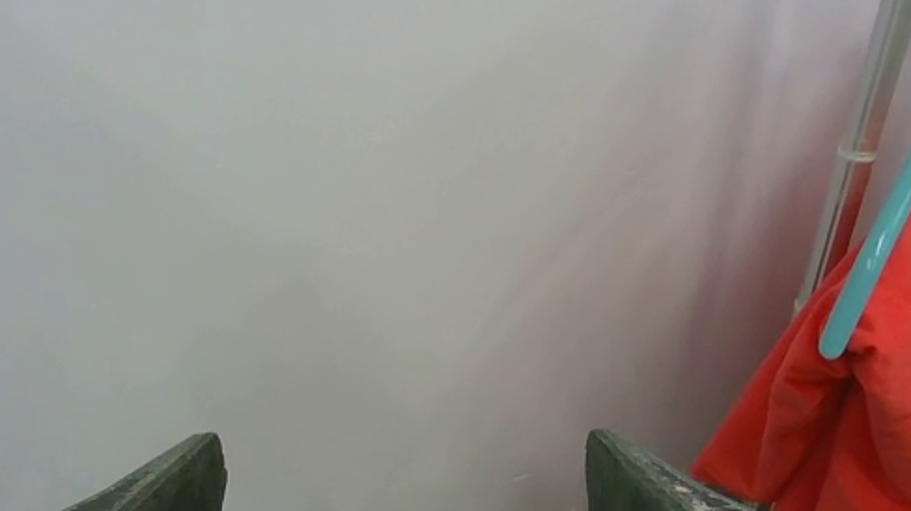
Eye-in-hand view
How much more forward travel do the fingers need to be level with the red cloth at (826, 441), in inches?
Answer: Along the tool axis, the red cloth at (826, 441) sits beyond the tool tip by 6 inches.
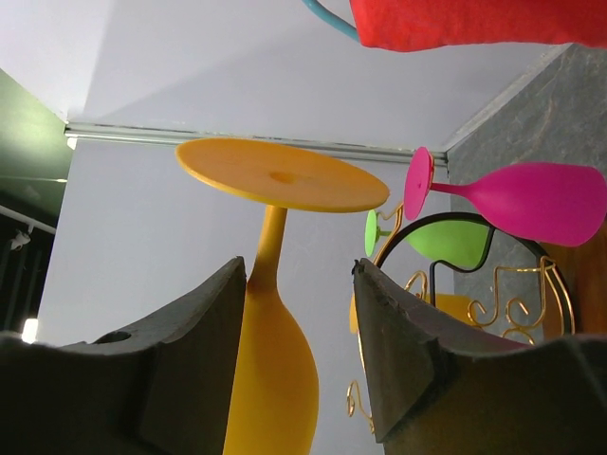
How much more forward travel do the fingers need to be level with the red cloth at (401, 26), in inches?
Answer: Along the tool axis, the red cloth at (401, 26) sits beyond the tool tip by 6 inches.
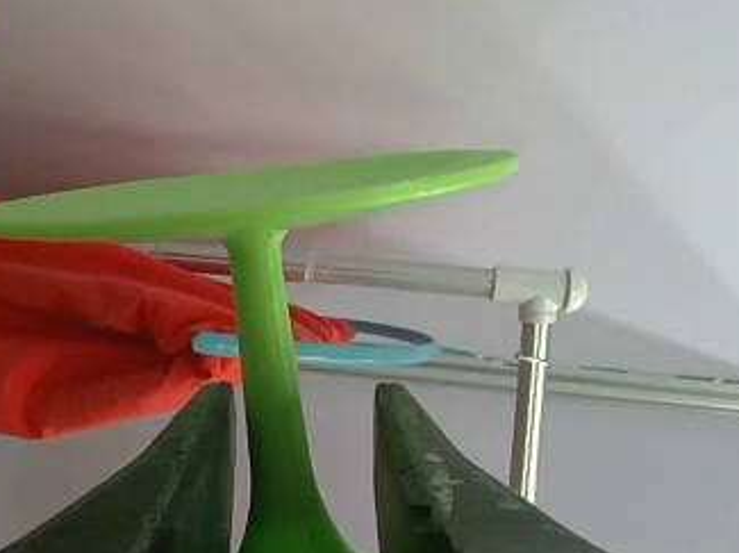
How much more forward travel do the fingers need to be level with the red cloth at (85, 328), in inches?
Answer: Along the tool axis, the red cloth at (85, 328) sits beyond the tool tip by 9 inches.
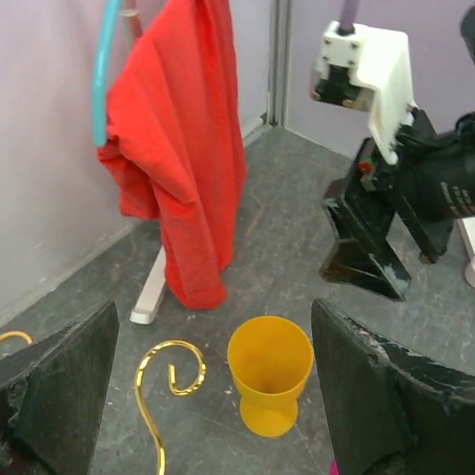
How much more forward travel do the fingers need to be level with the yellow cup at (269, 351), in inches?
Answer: Along the tool axis, the yellow cup at (269, 351) sits beyond the tool tip by 5 inches.
